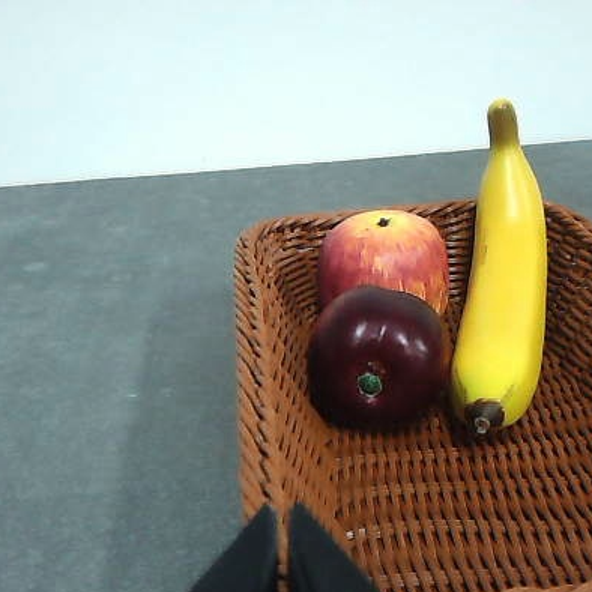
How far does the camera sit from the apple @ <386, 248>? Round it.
Close to 33 cm.

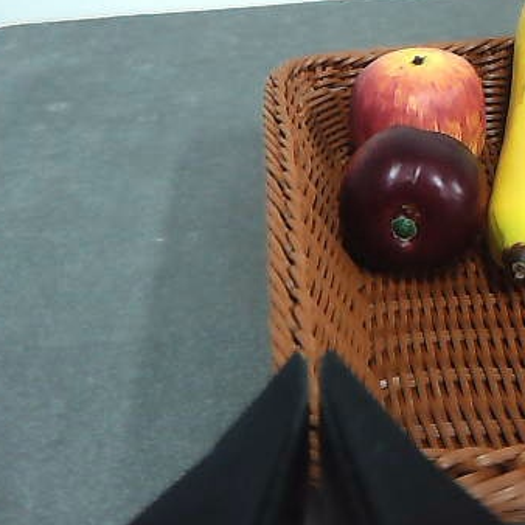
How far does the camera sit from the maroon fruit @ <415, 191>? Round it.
Close to 29 cm.

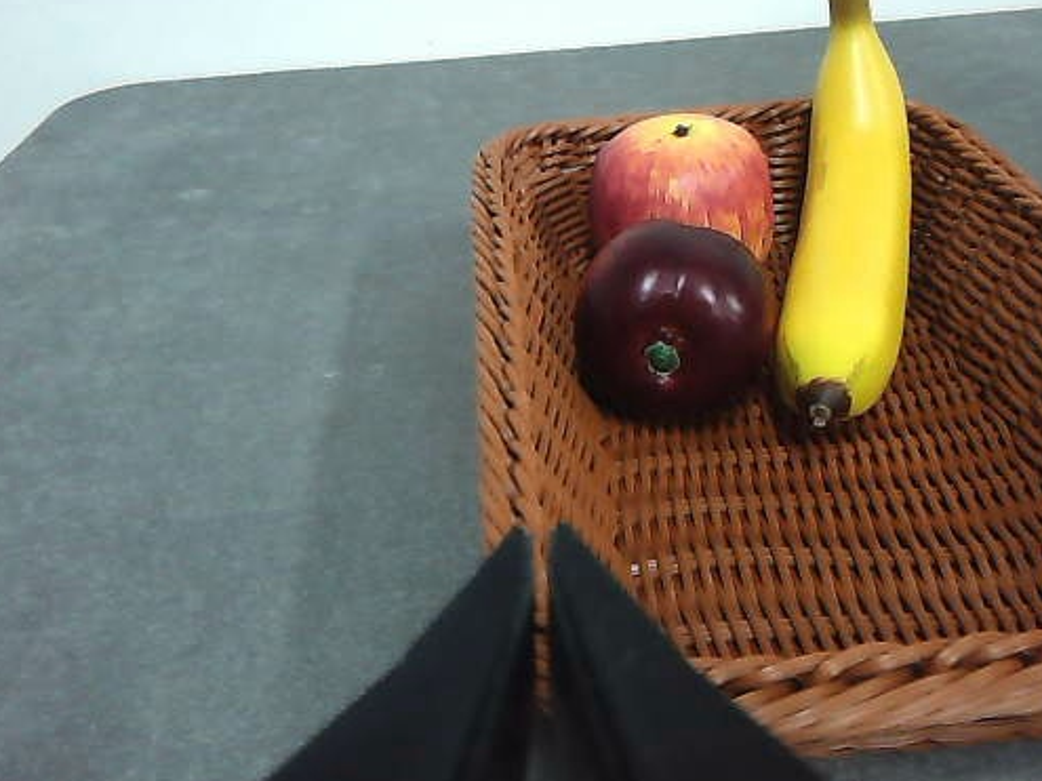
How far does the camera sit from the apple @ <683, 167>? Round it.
Close to 33 cm.

